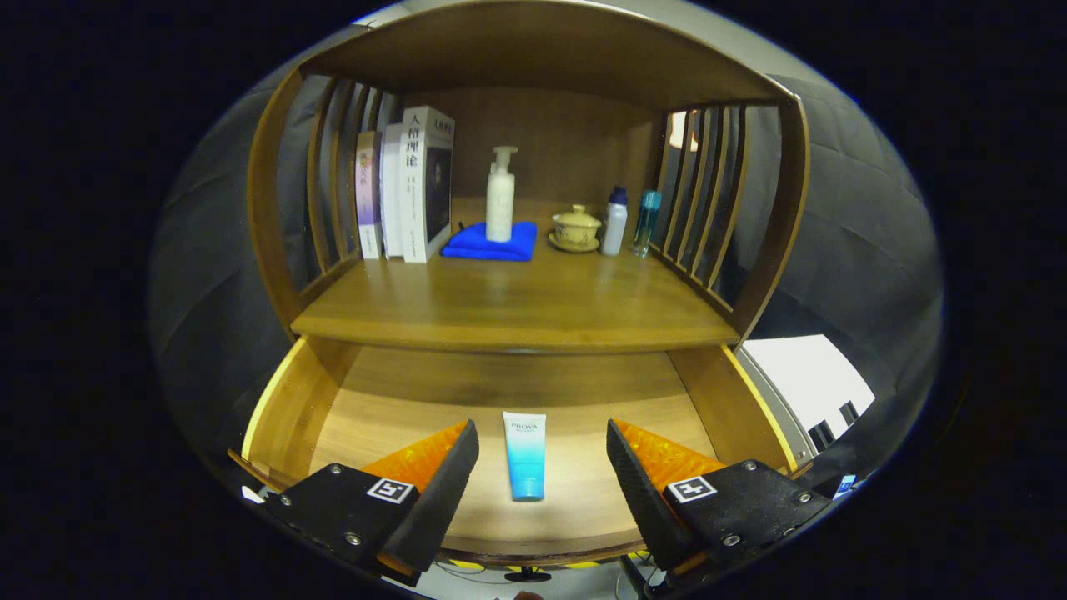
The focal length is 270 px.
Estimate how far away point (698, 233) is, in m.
0.357
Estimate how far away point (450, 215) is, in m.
0.482
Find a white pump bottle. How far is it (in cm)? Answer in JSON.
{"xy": [500, 196], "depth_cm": 38.7}
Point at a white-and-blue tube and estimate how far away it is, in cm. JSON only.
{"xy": [525, 454], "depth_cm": 23.4}
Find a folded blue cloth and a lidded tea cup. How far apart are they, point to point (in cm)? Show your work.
Folded blue cloth: at (488, 248), depth ≈ 39.6 cm
Lidded tea cup: at (575, 227), depth ≈ 41.5 cm
Gap across the image ≈ 14.2 cm
Depth gap = 41.5 - 39.6 = 1.9 cm
Distance = √(gap across the image² + depth gap²) = √(14.2² + 1.9²) = 14.3 cm
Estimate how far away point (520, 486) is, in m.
0.198
